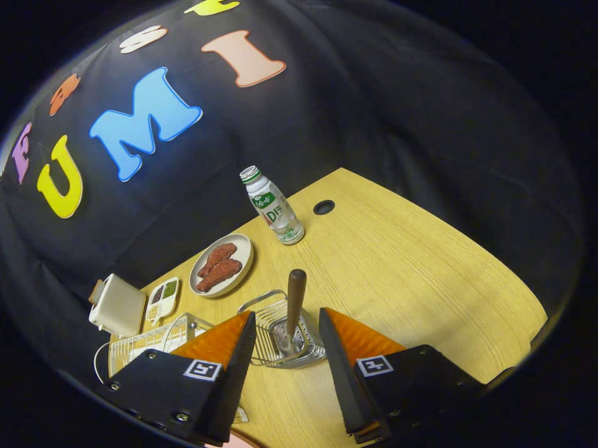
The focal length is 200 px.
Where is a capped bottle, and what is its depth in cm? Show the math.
Pixel: (275, 206)
Endpoints: (259, 214), (284, 196)
Size in the image = sqrt((284 - 259)**2 + (214 - 196)**2) = 31 px
True size ~ 5.8 cm
Distance from the camera = focal length * true size / size in the image = 200 * 5.8 / 31 = 37.4 cm
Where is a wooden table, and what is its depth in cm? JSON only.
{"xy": [412, 280], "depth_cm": 24.5}
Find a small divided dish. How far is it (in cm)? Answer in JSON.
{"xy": [162, 298], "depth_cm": 50.0}
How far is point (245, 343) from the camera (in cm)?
10.2
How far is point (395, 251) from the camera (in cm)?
29.6
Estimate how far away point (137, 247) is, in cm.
58.9
